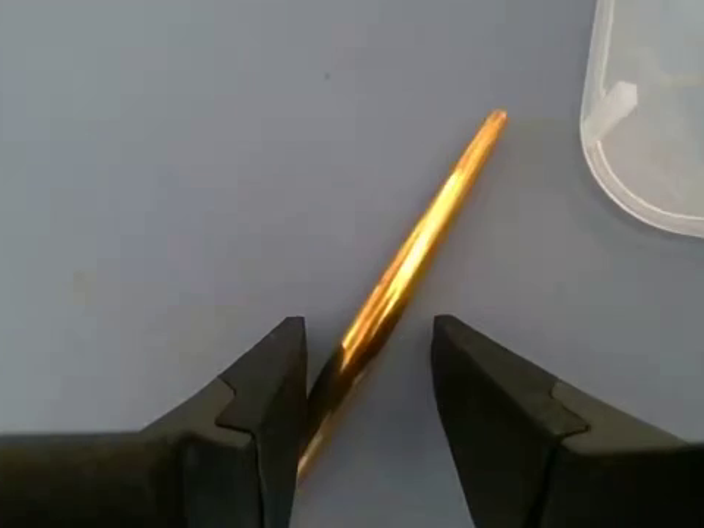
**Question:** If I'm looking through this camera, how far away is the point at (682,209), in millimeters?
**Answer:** 109 mm.

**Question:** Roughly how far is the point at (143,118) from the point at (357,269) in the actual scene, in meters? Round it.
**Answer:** 0.07 m.

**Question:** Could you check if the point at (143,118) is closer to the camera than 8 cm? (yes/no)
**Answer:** No.

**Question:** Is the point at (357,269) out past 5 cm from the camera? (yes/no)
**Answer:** Yes.

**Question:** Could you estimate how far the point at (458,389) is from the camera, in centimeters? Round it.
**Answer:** 9 cm.

